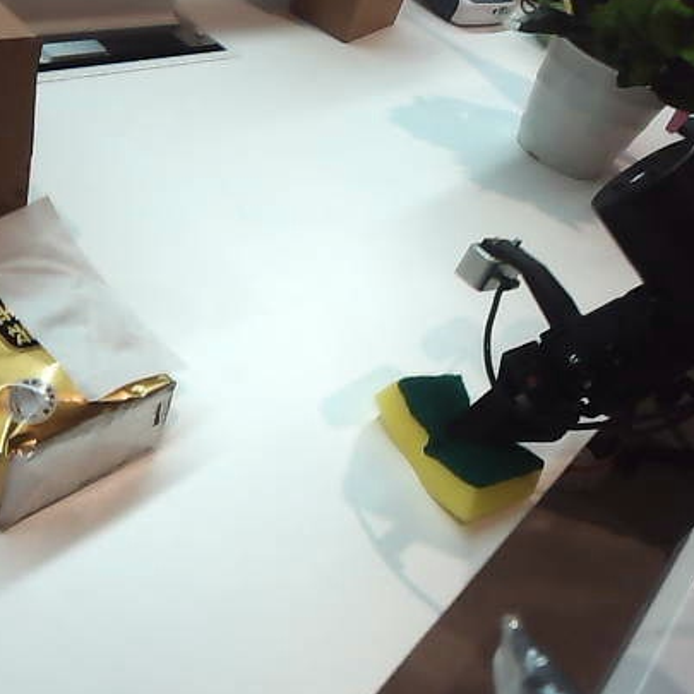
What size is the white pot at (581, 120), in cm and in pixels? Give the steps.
True size ~ 13.0 cm
Edge pixels: (550, 165), (610, 69)
Size in pixels = sqrt((610 - 550)**2 + (165 - 69)**2) = 113 px
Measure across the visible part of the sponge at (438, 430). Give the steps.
True size ~ 10.4 cm
Edge pixels: (393, 384), (511, 504)
Size in pixels = sqrt((511 - 393)**2 + (504 - 384)**2) = 168 px
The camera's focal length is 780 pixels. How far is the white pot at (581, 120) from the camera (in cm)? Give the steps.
Distance = focal length * true size / size in pixels = 780 * 13.0 / 113 = 89.7 cm
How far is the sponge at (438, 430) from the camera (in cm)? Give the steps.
Distance = focal length * true size / size in pixels = 780 * 10.4 / 168 = 48.3 cm
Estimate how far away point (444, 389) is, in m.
0.52
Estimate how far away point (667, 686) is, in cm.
44.3
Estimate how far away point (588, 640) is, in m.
1.38
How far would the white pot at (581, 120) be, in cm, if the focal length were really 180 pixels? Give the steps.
Distance = focal length * true size / size in pixels = 180 * 13.0 / 113 = 20.7 cm
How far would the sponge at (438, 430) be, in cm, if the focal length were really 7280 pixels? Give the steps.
Distance = focal length * true size / size in pixels = 7280 * 10.4 / 168 = 450.7 cm
